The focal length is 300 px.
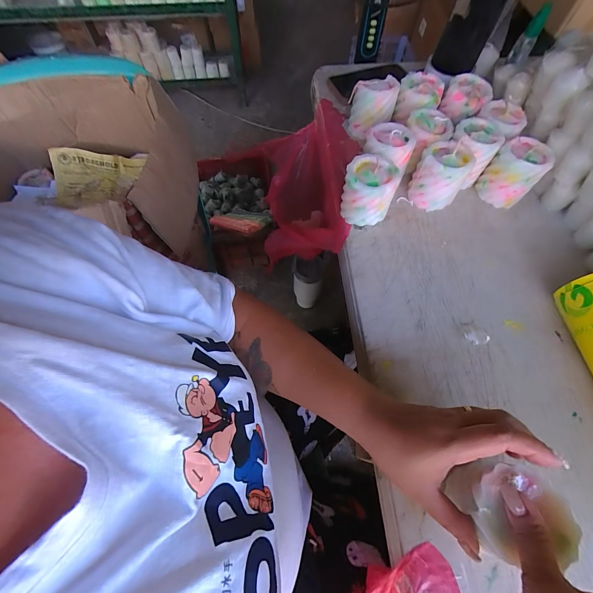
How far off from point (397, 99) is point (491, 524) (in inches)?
21.93

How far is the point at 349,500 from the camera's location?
431 mm

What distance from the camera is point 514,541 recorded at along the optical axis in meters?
0.209

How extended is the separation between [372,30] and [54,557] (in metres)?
1.184

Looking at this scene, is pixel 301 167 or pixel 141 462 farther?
pixel 301 167

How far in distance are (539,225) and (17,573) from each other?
61.6 centimetres

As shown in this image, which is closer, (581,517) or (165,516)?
(165,516)

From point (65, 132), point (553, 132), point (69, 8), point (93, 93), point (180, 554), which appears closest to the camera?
point (180, 554)

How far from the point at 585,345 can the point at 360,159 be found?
0.337 meters

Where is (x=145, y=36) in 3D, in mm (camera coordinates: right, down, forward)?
(-758, -1304, 1492)

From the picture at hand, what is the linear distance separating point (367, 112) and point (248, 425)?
489mm

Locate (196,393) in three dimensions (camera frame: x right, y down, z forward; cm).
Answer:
(-7.1, 6.9, 21.1)

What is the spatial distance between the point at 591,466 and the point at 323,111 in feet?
2.114

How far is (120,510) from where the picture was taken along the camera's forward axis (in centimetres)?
15.5

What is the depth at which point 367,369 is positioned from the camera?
347 mm

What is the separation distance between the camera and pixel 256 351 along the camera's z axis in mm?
318

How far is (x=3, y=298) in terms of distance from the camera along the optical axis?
167mm

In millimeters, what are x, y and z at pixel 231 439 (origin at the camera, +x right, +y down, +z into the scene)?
(-47, 105, 217)

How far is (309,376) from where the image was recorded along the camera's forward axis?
29.3cm

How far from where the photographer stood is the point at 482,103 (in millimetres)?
465

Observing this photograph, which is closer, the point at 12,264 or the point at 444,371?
the point at 12,264

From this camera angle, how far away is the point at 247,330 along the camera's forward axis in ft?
1.051

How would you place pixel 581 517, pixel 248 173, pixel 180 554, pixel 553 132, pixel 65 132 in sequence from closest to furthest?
pixel 180 554
pixel 581 517
pixel 553 132
pixel 65 132
pixel 248 173
